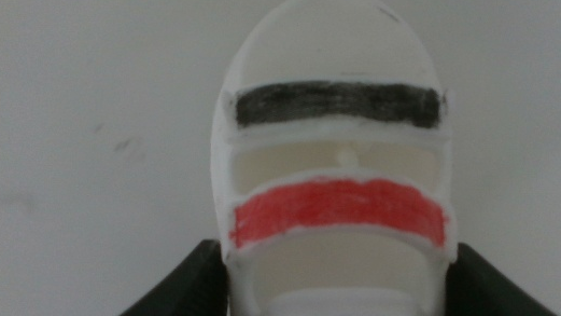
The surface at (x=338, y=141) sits 3.6in from the camera.
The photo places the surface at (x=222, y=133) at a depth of 3.8in.
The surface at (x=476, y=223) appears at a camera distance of 5.7in.
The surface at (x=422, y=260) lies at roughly 3.7in from the camera.
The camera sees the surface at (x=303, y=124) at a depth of 3.5in.
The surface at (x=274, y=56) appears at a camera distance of 3.8in.
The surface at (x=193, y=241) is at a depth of 5.5in.
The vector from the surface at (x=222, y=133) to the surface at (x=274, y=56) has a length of 0.7in.
